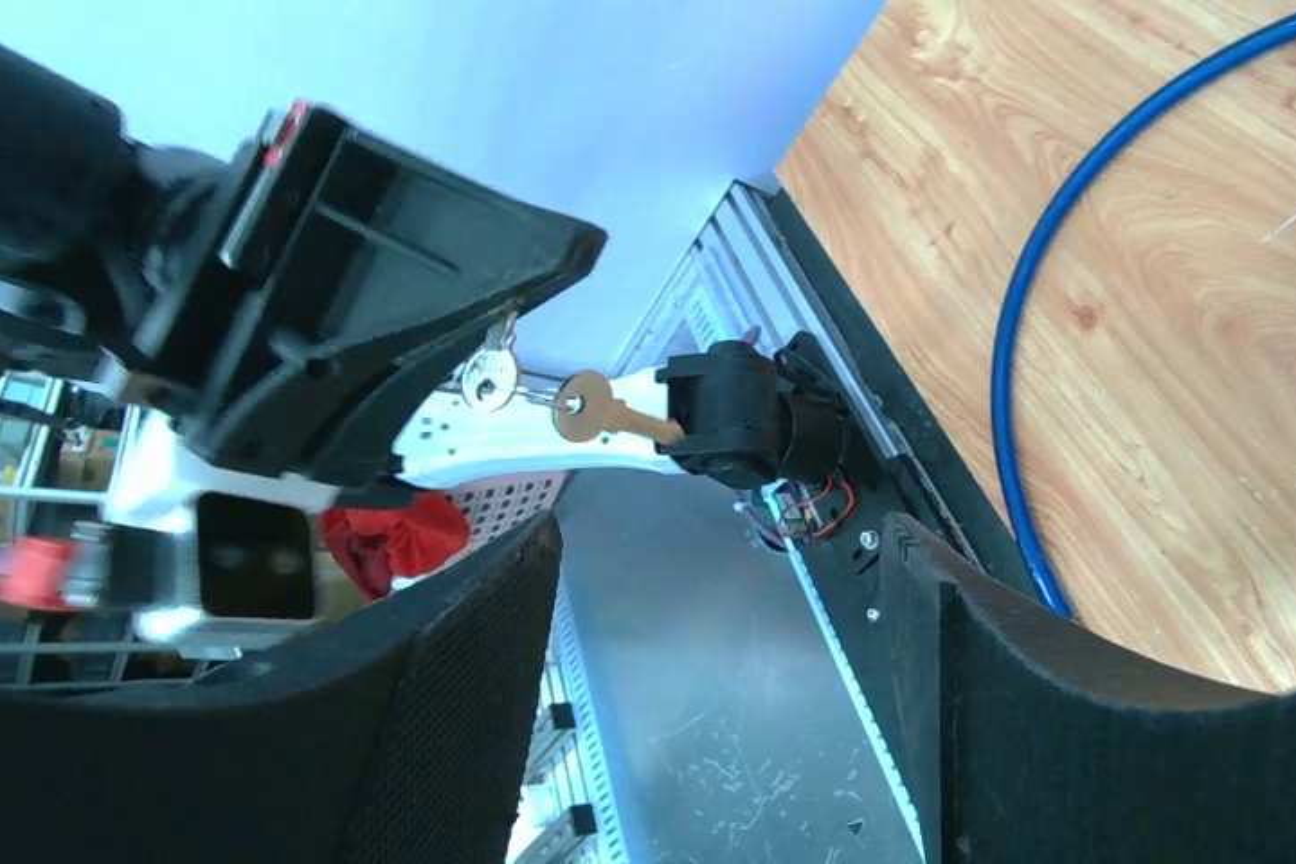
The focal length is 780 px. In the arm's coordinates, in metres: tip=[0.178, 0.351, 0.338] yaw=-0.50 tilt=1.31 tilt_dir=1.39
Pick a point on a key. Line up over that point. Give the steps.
Key: pixel (594, 413)
Going straight down, the gripper lands at: (1286, 607)
Offset right in the image ≈ -0.270 m
Offset up in the image ≈ 0.115 m
Image right, in the arm's axes = (cos(yaw), sin(yaw)) = (cos(-0.50), sin(-0.50)) = (0.878, -0.479)
Image up, in the arm's axes = (-sin(yaw), cos(yaw)) = (0.479, 0.878)
Move = offset right * image right + offset up * image up = -0.270 * (0.878, -0.479) + 0.115 * (0.479, 0.878) = (-0.182, 0.230) m
Target = tip + move = (0.178, 0.351) + (-0.182, 0.230) = (-0.004, 0.581) m
Length of the move = sqrt((-0.182)^2 + 0.230^2) = 0.293 m
Already lined up (within 0.02 m)? 0.293 >= 0.02, so no
